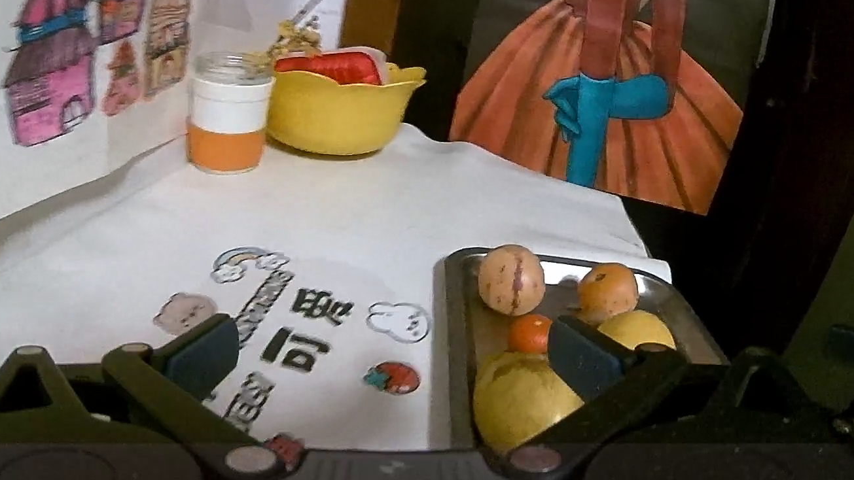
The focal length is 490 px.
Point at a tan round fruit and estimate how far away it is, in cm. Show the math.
Position in the image: (510, 280)
Edges: (511, 244), (511, 315)
Span in the image = 315 - 244 = 71 px
Real span ≈ 4.9 cm
Depth = focal length · real span / span in the image = 490 · 4.9 / 71 = 33.8 cm
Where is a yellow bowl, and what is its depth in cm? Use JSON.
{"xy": [317, 114], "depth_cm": 49.7}
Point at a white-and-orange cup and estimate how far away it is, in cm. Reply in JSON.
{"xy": [230, 91], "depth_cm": 41.9}
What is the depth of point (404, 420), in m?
0.23
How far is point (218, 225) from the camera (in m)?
0.37
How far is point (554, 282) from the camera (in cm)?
37.5
